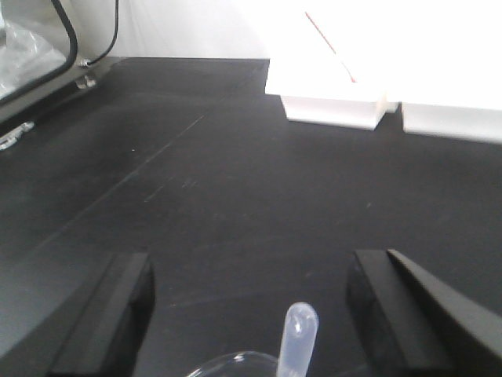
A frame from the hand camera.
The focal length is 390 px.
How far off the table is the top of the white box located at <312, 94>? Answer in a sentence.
The top of the white box located at <312, 94> is 7.8 cm above the table.
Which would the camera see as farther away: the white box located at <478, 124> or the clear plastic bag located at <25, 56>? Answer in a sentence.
Comparing the white box located at <478, 124> with the clear plastic bag located at <25, 56>, the object at greater depth is the clear plastic bag.
